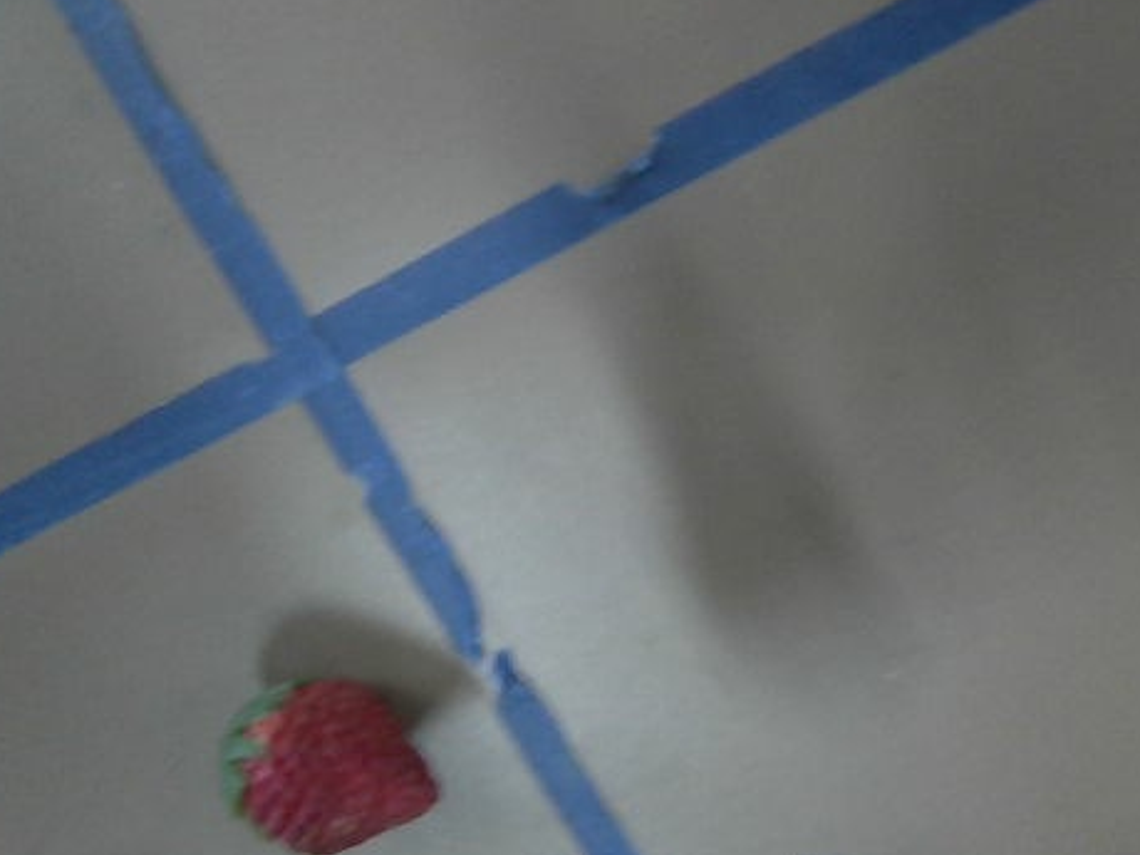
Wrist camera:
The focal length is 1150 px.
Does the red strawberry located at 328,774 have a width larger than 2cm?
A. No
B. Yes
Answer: B
